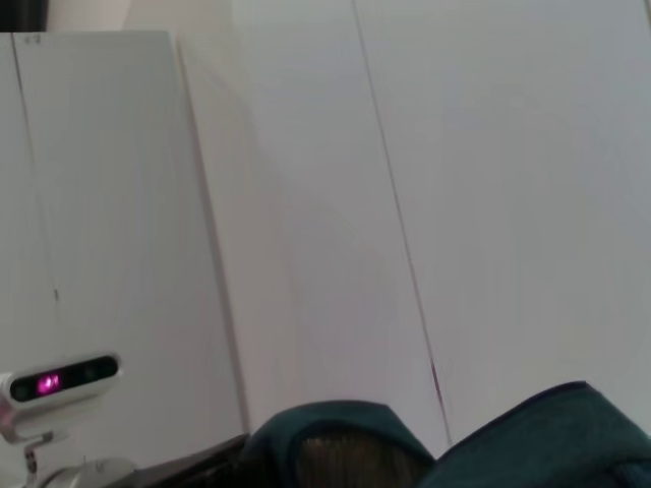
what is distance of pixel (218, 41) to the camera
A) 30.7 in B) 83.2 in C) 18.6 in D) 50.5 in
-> D
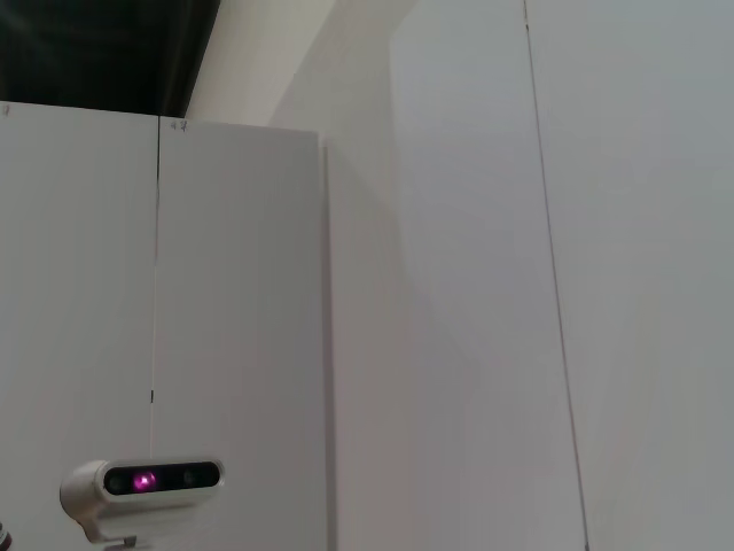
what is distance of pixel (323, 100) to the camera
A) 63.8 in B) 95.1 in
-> A
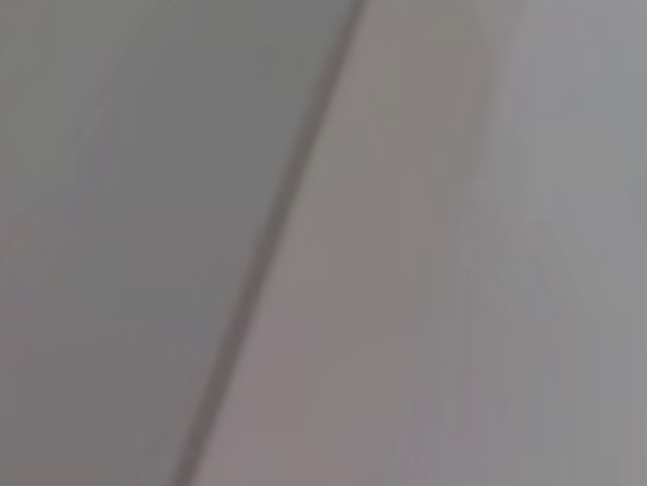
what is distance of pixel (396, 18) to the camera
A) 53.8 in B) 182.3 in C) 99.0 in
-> A
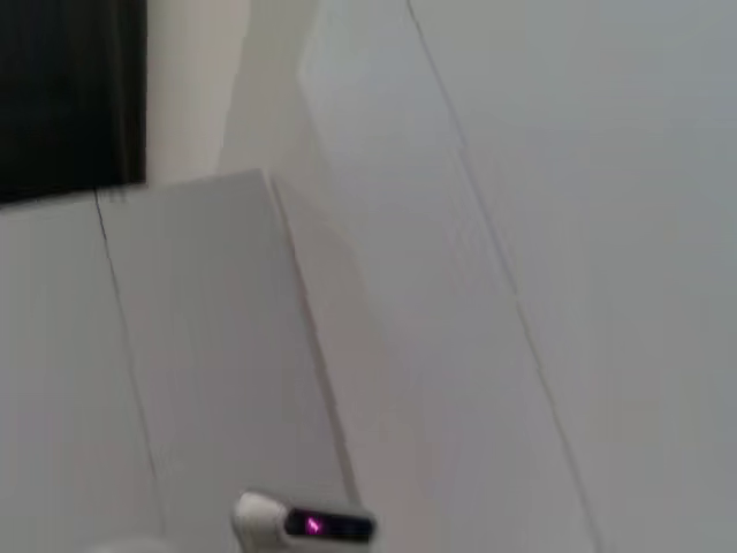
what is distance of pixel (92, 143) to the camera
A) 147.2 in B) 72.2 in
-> A
